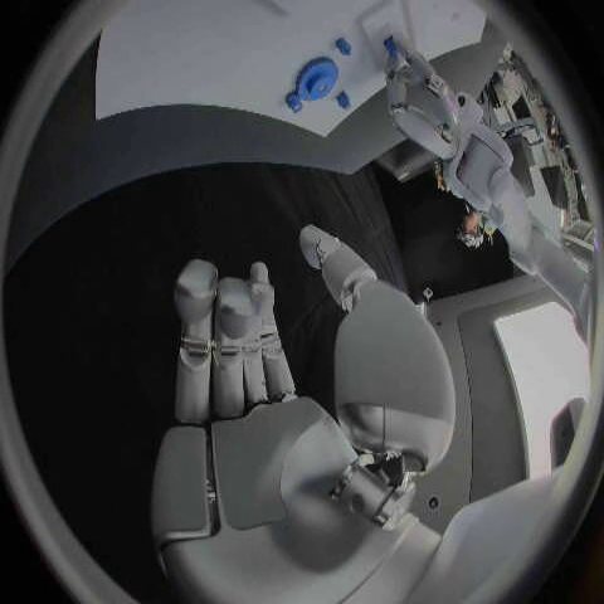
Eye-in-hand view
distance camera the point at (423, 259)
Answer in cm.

Its depth is about 260.0 cm.

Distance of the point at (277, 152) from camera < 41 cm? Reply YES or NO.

YES

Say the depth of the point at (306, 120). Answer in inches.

Around 9.3 in.

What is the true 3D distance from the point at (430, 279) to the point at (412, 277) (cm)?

Approximately 41.1 cm.

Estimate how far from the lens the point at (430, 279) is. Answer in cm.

Roughly 267.9 cm from the viewpoint.

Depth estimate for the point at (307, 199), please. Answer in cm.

It's roughly 90.0 cm from the lens.

